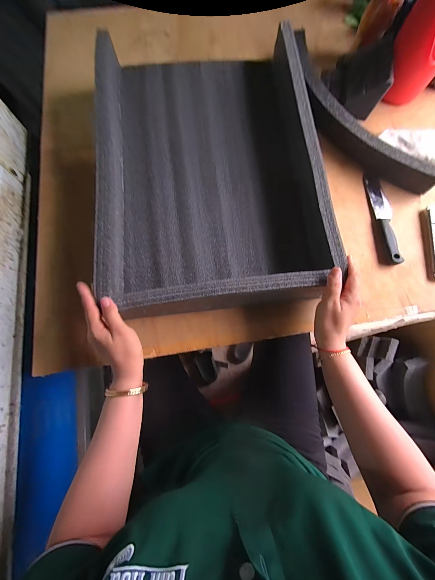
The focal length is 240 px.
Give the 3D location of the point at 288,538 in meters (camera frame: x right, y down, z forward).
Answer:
(0.055, 0.192, 0.186)

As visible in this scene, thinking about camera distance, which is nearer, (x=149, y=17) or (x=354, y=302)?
(x=354, y=302)

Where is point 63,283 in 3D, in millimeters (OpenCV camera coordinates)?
(-312, -14, 488)

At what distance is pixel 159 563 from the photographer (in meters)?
0.183

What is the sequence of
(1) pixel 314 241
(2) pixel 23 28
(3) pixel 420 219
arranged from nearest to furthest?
(1) pixel 314 241, (3) pixel 420 219, (2) pixel 23 28

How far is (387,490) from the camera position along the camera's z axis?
0.971ft

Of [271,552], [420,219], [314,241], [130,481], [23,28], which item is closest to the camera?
[271,552]

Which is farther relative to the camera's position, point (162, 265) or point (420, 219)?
point (420, 219)

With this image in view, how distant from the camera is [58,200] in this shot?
51.8 cm

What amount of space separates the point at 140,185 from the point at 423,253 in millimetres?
596

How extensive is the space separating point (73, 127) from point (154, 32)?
1.224ft

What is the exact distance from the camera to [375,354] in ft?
2.726

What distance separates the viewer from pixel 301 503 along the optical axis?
202 mm

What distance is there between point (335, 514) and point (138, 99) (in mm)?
750

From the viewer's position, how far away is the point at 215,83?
546 mm

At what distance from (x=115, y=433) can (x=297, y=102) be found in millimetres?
645

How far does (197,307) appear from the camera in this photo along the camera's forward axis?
452 millimetres

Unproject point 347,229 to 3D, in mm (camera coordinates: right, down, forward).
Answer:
(275, -129, 511)

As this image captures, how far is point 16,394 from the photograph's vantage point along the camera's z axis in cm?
44.2

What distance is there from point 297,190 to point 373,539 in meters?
0.491

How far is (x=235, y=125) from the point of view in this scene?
1.713 feet

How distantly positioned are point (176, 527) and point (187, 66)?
2.604 feet

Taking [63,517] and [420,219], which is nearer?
[63,517]
